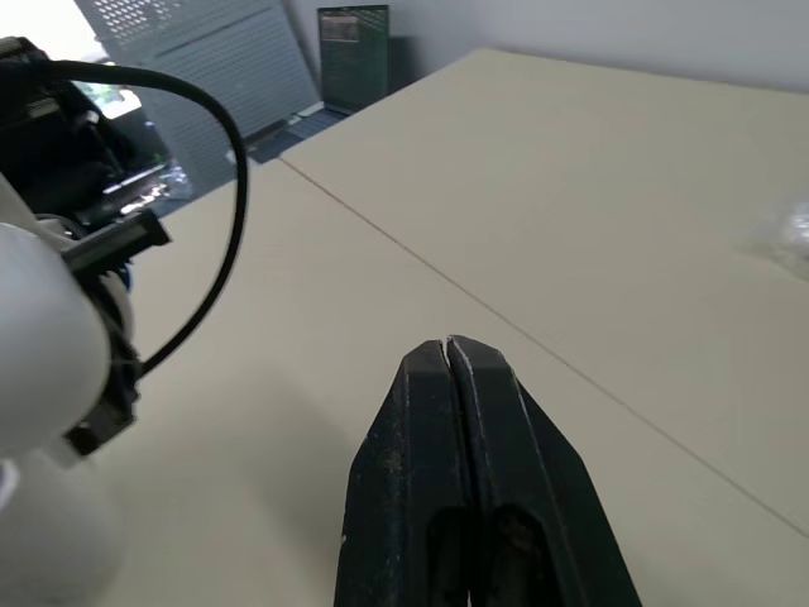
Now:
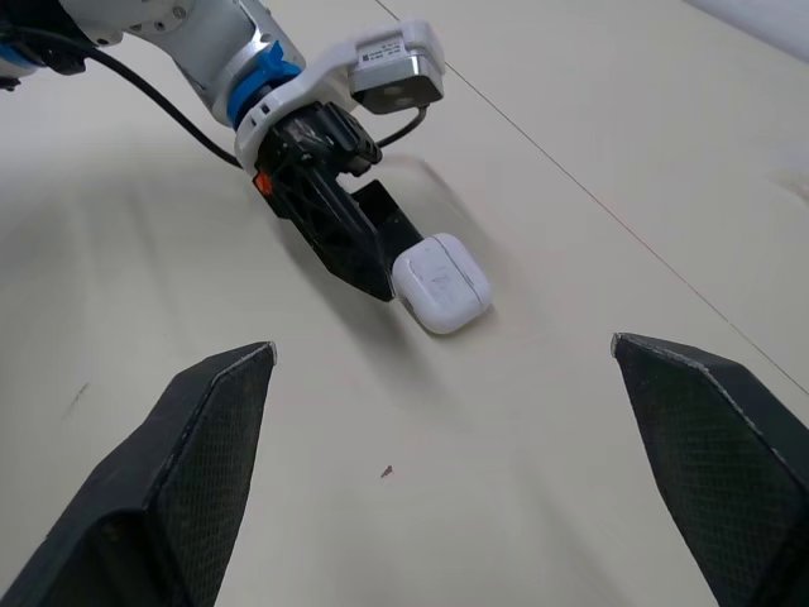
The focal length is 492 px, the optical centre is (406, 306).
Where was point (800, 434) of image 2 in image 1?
on the gripper
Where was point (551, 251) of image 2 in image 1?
hidden
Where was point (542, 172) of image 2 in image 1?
[482, 328]
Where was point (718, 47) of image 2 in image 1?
[645, 112]
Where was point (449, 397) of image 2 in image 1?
out of view
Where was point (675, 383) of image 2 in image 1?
on the gripper
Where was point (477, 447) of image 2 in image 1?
out of view
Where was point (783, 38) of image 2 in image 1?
[709, 78]
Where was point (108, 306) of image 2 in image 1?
out of view
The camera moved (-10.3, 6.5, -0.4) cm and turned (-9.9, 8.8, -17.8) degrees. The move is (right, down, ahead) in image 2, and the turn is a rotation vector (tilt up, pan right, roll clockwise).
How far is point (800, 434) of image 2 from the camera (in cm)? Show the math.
In image 1: it moves with the camera, so can't triangulate
Estimated depth ~ 6.3 cm
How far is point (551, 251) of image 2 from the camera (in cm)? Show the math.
In image 1: hidden, so can't triangulate
Estimated depth ~ 32.2 cm
